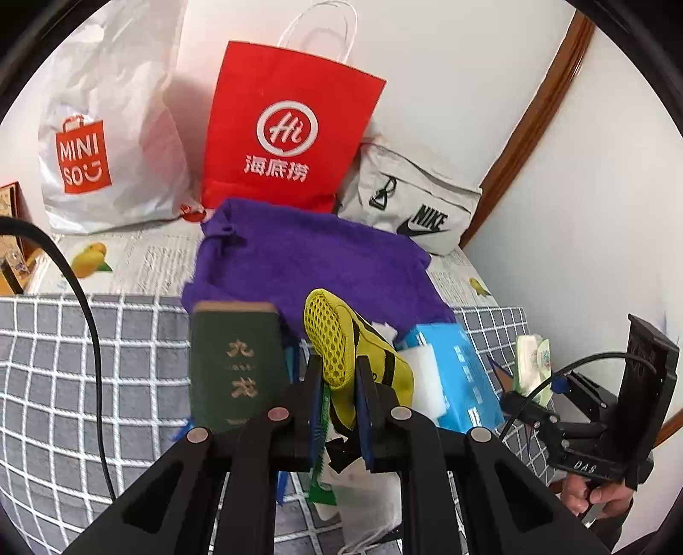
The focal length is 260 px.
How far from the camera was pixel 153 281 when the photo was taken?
0.861ft

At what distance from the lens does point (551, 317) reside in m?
0.532

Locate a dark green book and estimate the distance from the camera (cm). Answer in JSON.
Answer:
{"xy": [237, 363], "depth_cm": 18.6}

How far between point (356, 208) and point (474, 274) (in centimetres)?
36.0

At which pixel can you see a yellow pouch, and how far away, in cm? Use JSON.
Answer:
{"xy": [342, 346], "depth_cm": 11.5}

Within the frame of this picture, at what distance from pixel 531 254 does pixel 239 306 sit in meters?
0.736

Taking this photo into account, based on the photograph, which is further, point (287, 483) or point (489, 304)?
point (489, 304)

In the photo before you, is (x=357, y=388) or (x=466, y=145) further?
(x=466, y=145)

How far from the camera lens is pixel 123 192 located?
0.739 ft

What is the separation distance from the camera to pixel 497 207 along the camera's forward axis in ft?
2.164

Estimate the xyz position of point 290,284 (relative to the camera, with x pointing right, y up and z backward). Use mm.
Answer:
(-60, 15, -332)

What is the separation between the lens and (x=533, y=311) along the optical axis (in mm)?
585

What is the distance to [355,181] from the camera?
0.436 meters

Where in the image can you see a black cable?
(86,308)

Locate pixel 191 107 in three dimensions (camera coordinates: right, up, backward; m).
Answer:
(-0.261, 0.339, -0.322)

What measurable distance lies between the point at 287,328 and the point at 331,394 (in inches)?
6.52

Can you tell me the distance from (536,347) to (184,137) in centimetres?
59.2

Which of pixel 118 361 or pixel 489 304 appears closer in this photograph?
pixel 118 361

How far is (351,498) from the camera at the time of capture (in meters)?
0.161

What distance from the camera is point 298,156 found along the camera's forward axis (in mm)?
343
